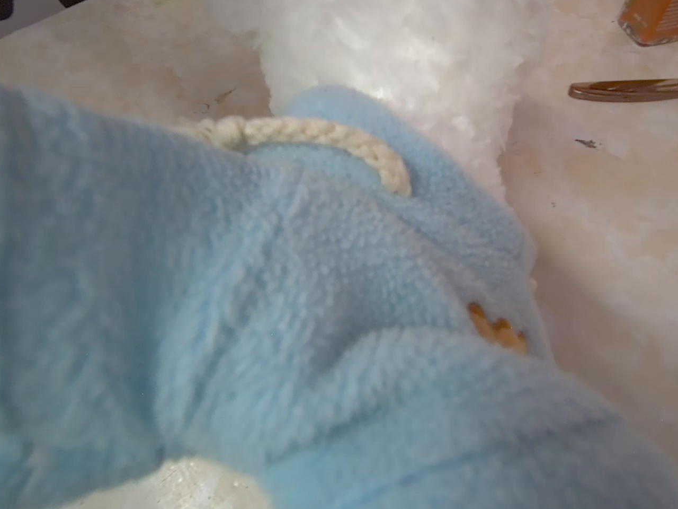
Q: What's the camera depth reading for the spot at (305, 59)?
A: about 0.12 m
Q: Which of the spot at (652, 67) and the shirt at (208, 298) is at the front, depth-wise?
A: the shirt at (208, 298)
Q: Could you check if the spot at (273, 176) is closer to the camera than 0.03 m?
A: no
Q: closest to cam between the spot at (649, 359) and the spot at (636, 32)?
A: the spot at (649, 359)
